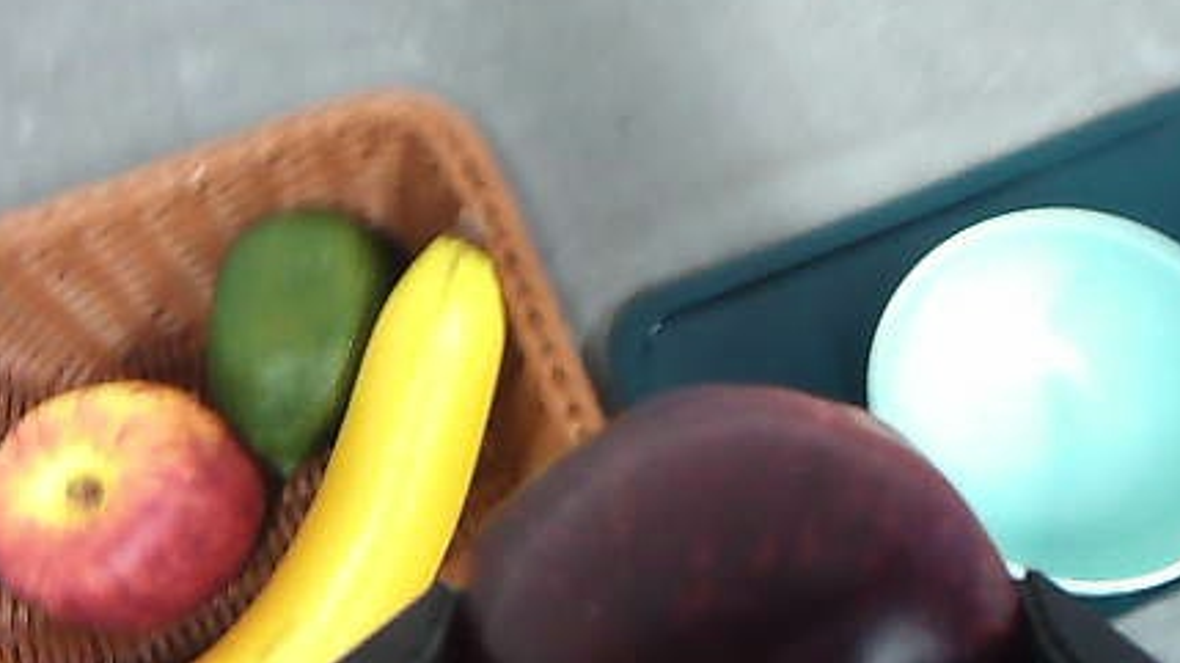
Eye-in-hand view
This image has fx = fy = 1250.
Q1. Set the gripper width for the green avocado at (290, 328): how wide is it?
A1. roughly 4.7 cm

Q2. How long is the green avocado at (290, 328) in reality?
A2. around 7.5 cm

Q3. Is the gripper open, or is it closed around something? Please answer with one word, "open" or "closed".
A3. Closed

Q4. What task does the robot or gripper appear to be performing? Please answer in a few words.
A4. Moving a dark purple, rounded item.

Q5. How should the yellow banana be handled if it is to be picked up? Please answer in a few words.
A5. Grasp it gently around the middle.

